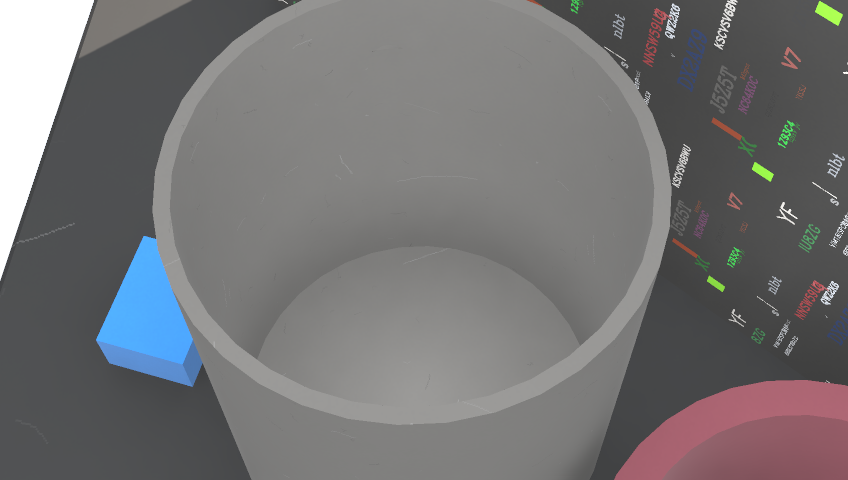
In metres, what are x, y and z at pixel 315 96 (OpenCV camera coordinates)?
(-0.023, -0.030, 0.267)

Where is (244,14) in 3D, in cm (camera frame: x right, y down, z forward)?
(-5.3, -6.6, 37.9)

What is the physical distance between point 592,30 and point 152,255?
0.409 ft

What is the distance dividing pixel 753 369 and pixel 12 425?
7.29 inches

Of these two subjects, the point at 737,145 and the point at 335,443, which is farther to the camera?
the point at 737,145

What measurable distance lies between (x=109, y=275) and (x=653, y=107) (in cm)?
14.9

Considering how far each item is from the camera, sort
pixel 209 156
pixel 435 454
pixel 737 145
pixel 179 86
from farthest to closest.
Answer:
pixel 179 86 > pixel 737 145 > pixel 209 156 > pixel 435 454

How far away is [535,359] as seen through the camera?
0.321 meters

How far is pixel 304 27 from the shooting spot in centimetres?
24.7

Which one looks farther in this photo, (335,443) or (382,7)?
(382,7)

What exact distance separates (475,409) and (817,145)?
0.096m

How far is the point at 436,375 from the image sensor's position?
319mm

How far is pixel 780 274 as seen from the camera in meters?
0.295

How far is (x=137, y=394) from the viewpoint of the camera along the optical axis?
0.322m

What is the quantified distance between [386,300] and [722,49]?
115 millimetres

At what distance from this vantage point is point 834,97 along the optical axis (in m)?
0.240

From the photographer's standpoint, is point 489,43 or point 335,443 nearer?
point 335,443

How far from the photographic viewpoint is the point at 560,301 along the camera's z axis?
322mm

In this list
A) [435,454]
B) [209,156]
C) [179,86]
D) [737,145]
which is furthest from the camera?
[179,86]

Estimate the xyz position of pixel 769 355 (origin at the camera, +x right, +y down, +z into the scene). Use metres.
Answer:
(0.087, 0.029, 0.325)

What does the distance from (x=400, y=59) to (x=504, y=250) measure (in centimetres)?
7.7

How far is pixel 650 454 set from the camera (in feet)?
0.862

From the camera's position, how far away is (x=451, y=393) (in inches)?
12.47
